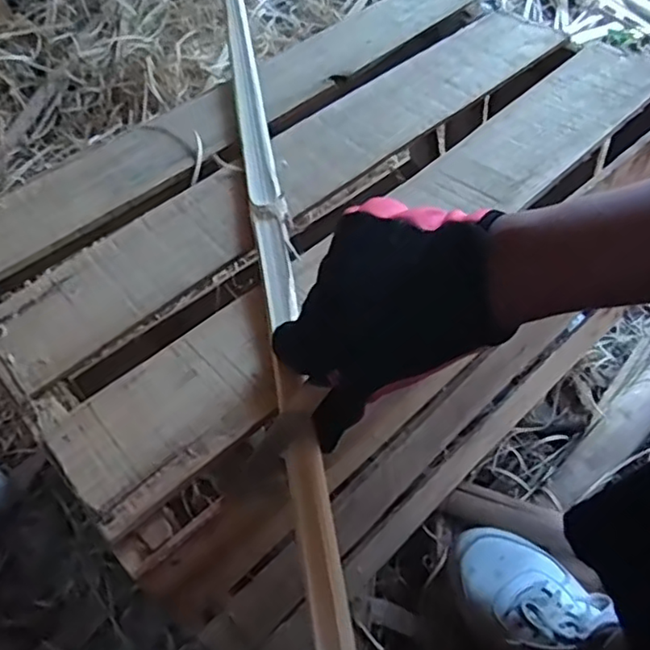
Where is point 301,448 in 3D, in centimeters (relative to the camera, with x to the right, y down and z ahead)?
(-1.2, 6.7, 35.2)

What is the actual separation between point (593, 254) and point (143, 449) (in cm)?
27.2

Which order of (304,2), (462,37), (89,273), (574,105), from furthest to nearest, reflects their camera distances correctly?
(304,2)
(462,37)
(574,105)
(89,273)

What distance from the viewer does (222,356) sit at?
1.361 feet

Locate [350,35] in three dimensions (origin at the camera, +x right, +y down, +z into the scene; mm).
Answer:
(27, -308, 643)

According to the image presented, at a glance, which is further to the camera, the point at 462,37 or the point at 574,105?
the point at 462,37

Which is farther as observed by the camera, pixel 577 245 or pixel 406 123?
pixel 406 123

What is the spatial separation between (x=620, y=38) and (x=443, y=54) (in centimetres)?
80.4

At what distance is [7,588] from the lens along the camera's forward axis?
721mm

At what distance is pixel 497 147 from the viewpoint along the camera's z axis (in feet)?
1.665

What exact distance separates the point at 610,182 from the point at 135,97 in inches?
29.18

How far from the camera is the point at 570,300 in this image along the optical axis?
303 mm

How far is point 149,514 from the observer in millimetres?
359

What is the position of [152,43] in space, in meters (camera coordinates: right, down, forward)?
(-0.270, -0.444, 0.976)

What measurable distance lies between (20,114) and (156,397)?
74.3 cm

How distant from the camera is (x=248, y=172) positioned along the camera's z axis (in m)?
0.508

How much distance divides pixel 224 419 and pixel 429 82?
1.231 ft

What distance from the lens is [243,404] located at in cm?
39.0

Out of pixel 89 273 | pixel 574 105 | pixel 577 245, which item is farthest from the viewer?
pixel 574 105

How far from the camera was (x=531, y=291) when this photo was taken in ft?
1.003

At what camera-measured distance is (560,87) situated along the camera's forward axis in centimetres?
54.5

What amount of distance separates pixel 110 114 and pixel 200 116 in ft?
1.446

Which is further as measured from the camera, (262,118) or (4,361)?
(262,118)
